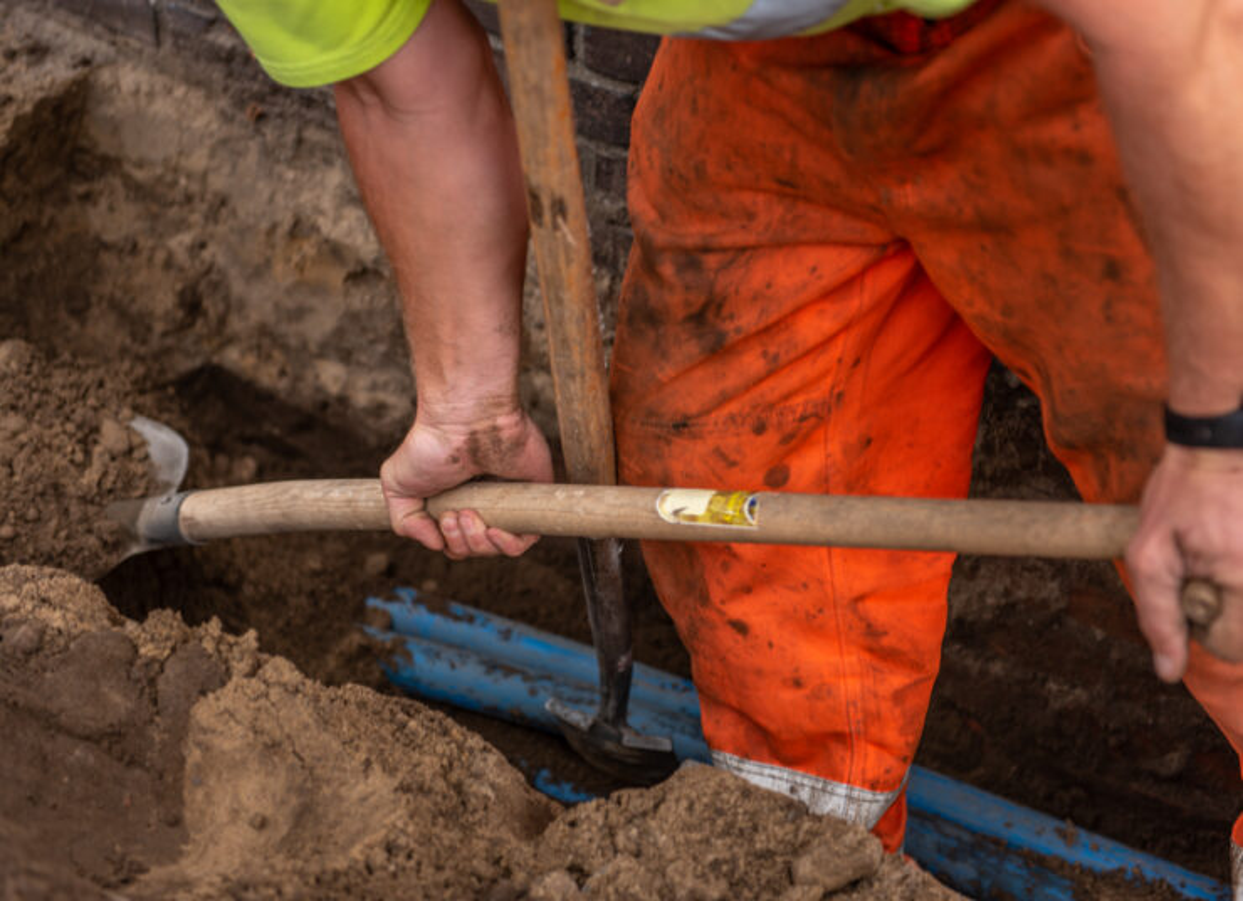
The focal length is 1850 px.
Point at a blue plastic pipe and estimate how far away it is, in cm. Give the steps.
Pixel: (519, 690)
Opposite edges: (368, 632), (701, 737)
Span in pixels = sqrt((701 - 368)**2 + (737 - 632)**2) = 349 px
Physical span ~ 32.1 cm
Distance = focal length * physical span / span in pixels = 1850 * 32.1 / 349 = 170.2 cm
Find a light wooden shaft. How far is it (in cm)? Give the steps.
Pixel: (644, 521)
Opposite edges: (182, 505), (1215, 589)
Span in pixels = sqrt((1215 - 182)**2 + (589 - 505)**2) = 1036 px
Physical span ~ 69.6 cm
Distance = focal length * physical span / span in pixels = 1850 * 69.6 / 1036 = 124.3 cm
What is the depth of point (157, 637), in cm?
134.4
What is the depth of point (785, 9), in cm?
111.0
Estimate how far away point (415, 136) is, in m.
1.262
